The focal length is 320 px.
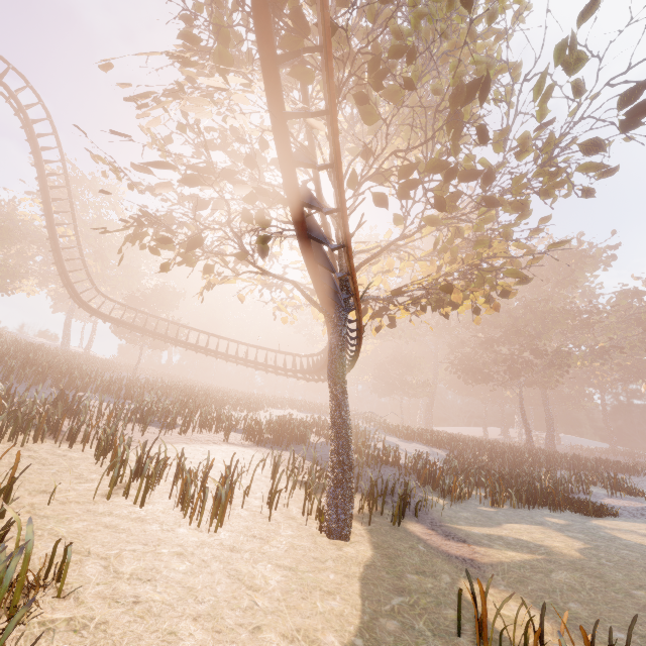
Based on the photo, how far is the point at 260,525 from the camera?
8.07 metres

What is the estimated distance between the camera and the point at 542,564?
8.30 meters

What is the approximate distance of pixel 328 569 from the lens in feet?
21.9

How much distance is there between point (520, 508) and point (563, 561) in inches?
275

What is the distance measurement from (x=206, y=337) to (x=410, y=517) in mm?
64646

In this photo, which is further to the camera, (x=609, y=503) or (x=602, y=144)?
(x=609, y=503)

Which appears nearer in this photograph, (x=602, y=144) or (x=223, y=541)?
(x=223, y=541)

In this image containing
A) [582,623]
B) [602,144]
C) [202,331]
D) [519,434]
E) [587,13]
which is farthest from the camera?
[519,434]

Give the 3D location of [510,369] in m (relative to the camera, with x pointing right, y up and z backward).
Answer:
(24.58, -6.16, -42.41)

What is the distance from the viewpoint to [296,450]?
1669 cm

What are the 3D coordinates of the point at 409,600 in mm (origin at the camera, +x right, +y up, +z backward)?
(1635, -5251, -6121)

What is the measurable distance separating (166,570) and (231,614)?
5.03ft

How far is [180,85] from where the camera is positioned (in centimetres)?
691

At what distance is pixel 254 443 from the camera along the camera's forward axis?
53.5 ft

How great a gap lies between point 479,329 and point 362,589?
4785 cm

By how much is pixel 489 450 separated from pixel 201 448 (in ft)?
94.8

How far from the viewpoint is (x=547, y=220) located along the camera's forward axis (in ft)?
47.8

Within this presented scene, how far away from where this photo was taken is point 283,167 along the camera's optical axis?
7.36 m

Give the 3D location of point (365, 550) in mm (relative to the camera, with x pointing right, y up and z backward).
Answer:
(1039, -5511, -7820)

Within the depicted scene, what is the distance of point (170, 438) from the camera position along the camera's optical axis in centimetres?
1412

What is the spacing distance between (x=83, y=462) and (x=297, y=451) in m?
9.31

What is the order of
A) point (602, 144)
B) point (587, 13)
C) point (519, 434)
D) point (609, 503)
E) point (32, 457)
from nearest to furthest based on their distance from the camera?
point (587, 13) → point (602, 144) → point (32, 457) → point (609, 503) → point (519, 434)
